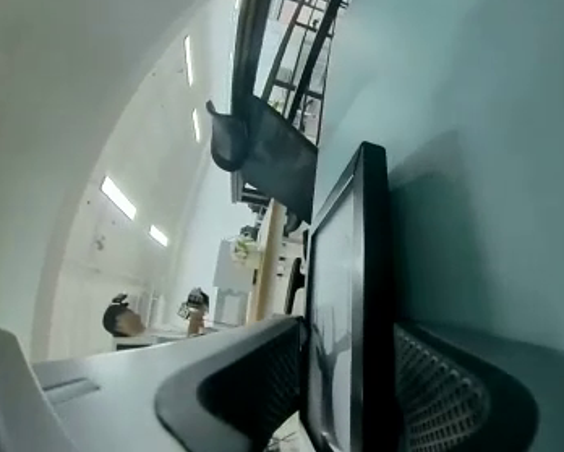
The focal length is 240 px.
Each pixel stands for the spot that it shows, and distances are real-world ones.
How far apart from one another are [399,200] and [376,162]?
1.00 inches

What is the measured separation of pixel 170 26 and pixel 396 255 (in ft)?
10.60

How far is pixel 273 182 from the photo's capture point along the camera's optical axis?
3.285 feet

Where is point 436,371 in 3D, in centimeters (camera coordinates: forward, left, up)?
(6.0, -4.4, -4.7)

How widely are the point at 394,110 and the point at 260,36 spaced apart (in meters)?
0.67

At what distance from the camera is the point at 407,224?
0.11 meters

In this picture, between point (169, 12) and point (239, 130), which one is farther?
point (169, 12)

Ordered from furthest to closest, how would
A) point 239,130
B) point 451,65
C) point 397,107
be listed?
point 239,130 > point 397,107 > point 451,65

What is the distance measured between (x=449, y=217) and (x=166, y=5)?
3483 mm

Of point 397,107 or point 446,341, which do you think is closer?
point 446,341

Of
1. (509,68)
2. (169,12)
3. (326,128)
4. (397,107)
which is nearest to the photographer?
(509,68)

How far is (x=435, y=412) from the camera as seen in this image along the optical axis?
58 mm

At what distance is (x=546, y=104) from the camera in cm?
3.9

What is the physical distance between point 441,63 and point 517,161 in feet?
0.25

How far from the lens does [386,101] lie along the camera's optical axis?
151mm

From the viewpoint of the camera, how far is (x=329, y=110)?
0.33 m

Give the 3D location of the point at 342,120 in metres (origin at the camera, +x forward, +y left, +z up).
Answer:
(0.253, -0.064, 0.118)

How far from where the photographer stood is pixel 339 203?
0.14 metres

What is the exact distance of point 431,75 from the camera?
0.10m

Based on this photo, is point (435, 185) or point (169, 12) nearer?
point (435, 185)

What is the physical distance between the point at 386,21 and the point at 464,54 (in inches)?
5.85

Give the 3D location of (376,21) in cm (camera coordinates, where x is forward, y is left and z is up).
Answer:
(19.6, -8.9, 21.9)

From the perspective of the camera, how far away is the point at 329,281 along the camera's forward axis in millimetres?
146
